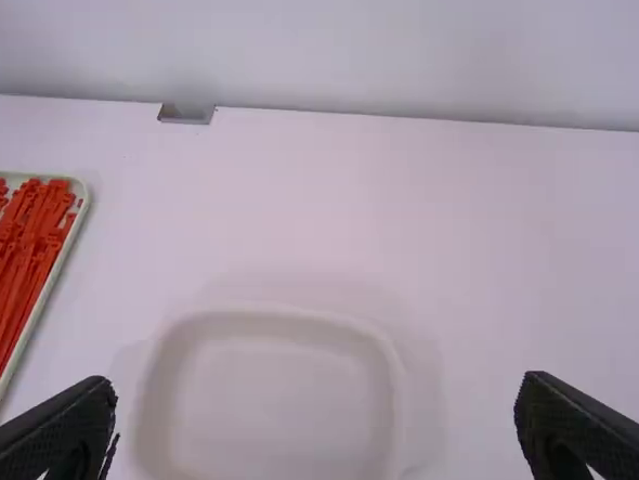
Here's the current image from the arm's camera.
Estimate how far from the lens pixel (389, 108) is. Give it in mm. Approximately 508 mm
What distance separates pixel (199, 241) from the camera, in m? Approximately 0.410 m
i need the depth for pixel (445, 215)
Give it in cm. Approximately 42.2 cm
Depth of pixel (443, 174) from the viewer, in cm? Approximately 44.9 cm
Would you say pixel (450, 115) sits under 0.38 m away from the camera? No
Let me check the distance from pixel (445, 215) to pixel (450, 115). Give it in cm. Approximately 15.3 cm
